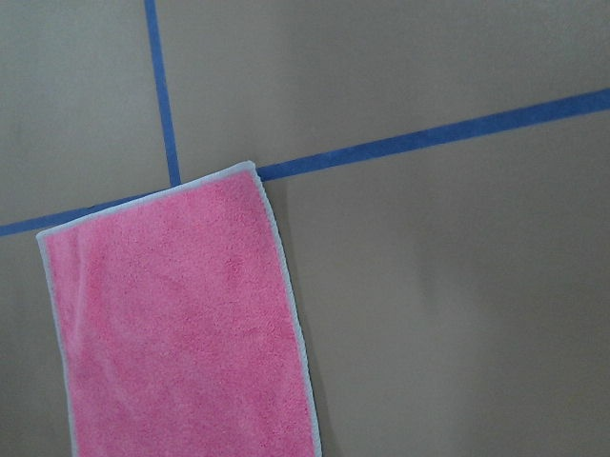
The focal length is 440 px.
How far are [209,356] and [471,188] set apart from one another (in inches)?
8.14

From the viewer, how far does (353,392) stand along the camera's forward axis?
0.886 feet

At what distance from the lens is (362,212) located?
26.4 cm

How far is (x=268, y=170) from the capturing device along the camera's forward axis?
29.1 centimetres

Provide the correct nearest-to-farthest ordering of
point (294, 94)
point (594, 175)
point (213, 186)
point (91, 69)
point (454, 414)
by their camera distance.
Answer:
point (594, 175) → point (454, 414) → point (294, 94) → point (213, 186) → point (91, 69)

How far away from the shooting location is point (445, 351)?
0.246 meters

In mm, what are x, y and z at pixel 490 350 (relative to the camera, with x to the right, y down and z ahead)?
(100, 66, 236)

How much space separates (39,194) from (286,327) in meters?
0.267

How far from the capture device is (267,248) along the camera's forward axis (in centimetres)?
29.0

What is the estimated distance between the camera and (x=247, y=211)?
296 millimetres

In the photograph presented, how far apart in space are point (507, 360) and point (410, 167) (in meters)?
0.116

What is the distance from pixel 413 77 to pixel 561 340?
0.160 meters

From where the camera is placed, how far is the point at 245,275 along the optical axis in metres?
0.299

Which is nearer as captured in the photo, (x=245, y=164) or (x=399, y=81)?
(x=399, y=81)

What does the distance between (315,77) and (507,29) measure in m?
0.109

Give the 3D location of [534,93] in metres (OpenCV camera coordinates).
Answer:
(0.117, -0.068, 0.224)

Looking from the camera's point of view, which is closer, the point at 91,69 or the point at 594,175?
the point at 594,175

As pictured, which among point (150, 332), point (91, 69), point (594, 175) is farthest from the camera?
point (91, 69)

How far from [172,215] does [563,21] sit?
26.6 cm

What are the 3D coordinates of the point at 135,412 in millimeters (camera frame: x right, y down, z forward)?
(-131, 144, 343)

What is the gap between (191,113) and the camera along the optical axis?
0.317 metres

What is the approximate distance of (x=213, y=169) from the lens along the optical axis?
310mm

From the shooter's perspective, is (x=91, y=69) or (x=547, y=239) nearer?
(x=547, y=239)
